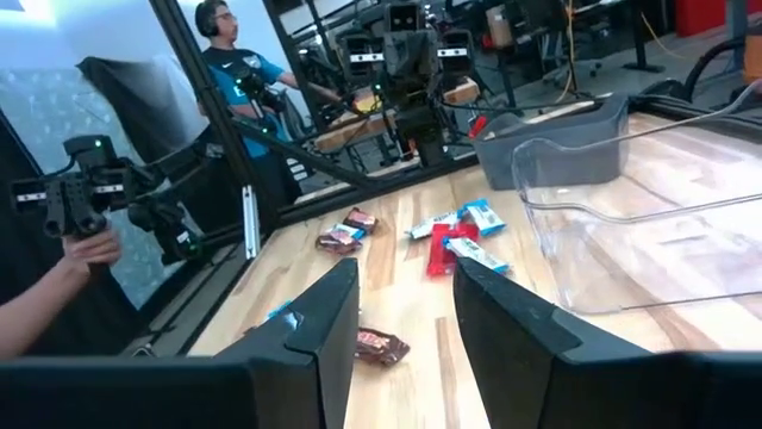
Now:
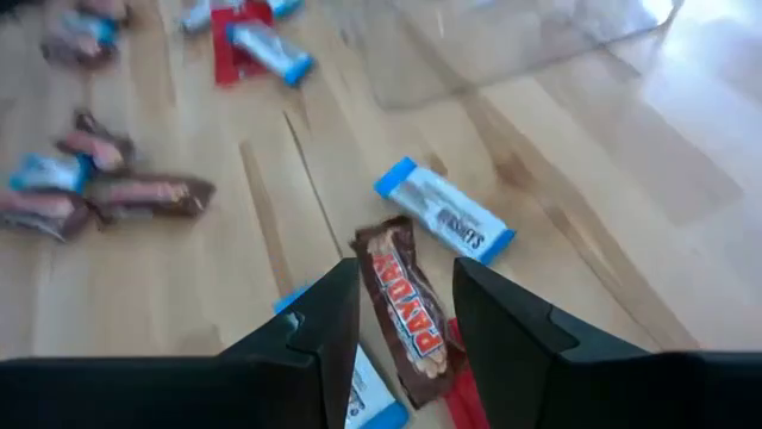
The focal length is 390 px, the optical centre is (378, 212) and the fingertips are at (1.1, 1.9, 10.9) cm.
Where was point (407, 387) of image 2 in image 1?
out of view
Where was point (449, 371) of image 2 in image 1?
out of view
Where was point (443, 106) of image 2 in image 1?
[629, 316]
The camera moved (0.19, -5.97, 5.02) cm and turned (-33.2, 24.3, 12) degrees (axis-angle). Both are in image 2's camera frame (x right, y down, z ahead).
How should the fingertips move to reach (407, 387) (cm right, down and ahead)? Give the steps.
Match in image 1: out of view, so can't triangulate
Estimated depth ≈ 19.5 cm
Right of the camera = (x − centre x) × depth / focal length = (407 − 378) × 19.5 / 390 = 1.4 cm
Down from the camera = (y − centre y) × depth / focal length = (387 − 212) × 19.5 / 390 = 8.8 cm
Offset = (right, down, depth) − fingertips = (1.4, 8.8, 19.5) − (1.1, 1.9, 10.9) = (0.3, 6.9, 8.6) cm
Between the fingers? no
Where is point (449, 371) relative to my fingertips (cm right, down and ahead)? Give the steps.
Match in image 1: out of view, so can't triangulate
Estimated depth ≈ 19.4 cm
Right of the camera = (x − centre x) × depth / focal length = (449 − 378) × 19.4 / 390 = 3.5 cm
Down from the camera = (y − centre y) × depth / focal length = (371 − 212) × 19.4 / 390 = 7.9 cm
Offset = (right, down, depth) − fingertips = (3.5, 7.9, 19.4) − (1.1, 1.9, 10.9) = (2.4, 6.0, 8.5) cm
Between the fingers? no
